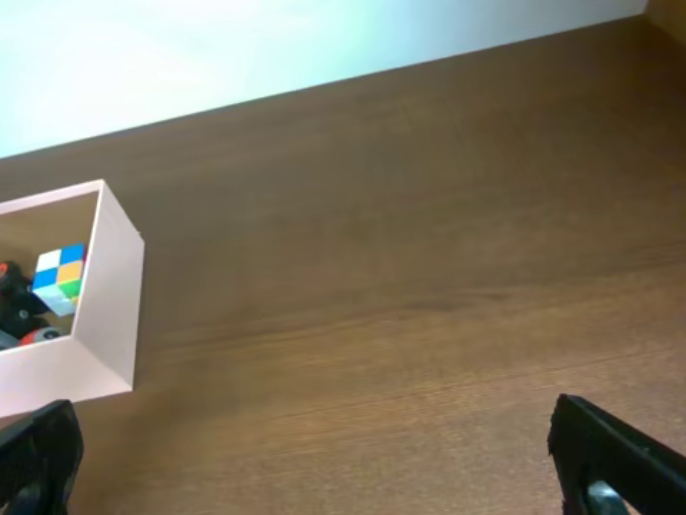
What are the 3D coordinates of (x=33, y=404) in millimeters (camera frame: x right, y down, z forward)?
(-284, 135, 400)

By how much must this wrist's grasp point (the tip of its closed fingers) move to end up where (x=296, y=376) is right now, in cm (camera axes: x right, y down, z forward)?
(-3.3, 7.2, 31.7)

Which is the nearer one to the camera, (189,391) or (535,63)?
(189,391)

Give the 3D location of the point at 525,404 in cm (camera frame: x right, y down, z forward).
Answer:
(14.4, 11.6, 38.1)

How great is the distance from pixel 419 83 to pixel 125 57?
0.415 m

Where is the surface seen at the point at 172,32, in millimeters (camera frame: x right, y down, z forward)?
(-229, -302, 600)

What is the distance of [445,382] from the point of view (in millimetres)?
397

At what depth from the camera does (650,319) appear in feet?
1.367

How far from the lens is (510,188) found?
0.529m

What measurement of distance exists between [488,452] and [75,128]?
69.7cm

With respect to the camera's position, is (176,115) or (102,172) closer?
(102,172)

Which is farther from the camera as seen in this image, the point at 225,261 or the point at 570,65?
the point at 570,65

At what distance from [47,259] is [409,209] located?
0.389 meters

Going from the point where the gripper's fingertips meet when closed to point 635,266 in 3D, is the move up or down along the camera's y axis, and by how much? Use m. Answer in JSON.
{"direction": "up", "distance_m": 0.026}

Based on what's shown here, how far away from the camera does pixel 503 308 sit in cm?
43.6

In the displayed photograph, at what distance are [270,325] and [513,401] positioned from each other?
22.1 cm

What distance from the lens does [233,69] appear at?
0.657 metres

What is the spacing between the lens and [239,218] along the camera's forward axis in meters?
0.542

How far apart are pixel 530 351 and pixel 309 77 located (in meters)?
0.496

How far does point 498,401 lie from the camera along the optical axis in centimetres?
38.3

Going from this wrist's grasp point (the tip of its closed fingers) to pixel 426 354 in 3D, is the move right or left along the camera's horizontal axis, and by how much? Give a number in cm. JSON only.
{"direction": "right", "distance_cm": 8.1}

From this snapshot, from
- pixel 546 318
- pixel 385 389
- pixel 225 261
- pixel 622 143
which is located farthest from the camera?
pixel 622 143

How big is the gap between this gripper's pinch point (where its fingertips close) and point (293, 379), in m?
0.325

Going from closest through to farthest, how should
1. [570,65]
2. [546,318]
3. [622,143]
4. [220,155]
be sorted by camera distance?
1. [546,318]
2. [622,143]
3. [220,155]
4. [570,65]

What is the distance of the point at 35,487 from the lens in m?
0.079

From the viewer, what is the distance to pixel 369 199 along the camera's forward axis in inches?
21.23

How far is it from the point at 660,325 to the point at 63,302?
22.04 inches
